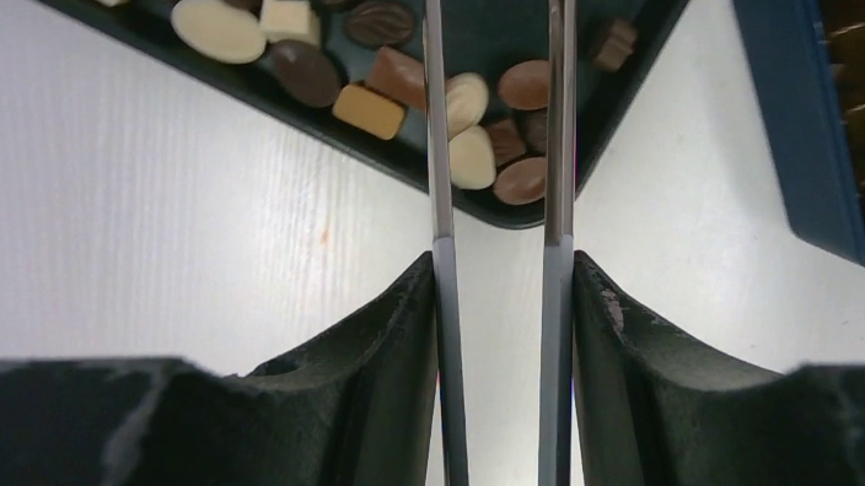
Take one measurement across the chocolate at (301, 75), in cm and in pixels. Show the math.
True span ≈ 2.5 cm
Endpoints: (285, 88), (326, 55)
Span in the image = √((326 − 285)² + (88 − 55)²) = 53 px
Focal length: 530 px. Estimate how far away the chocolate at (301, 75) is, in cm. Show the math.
Distance = focal length × true span ÷ span in the image = 530 × 2.5 ÷ 53 = 25.0 cm
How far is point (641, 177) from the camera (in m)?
0.313
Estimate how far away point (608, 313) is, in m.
0.096
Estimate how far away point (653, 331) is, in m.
0.089
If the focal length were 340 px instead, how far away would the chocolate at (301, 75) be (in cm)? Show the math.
Distance = focal length × true span ÷ span in the image = 340 × 2.5 ÷ 53 = 16.0 cm
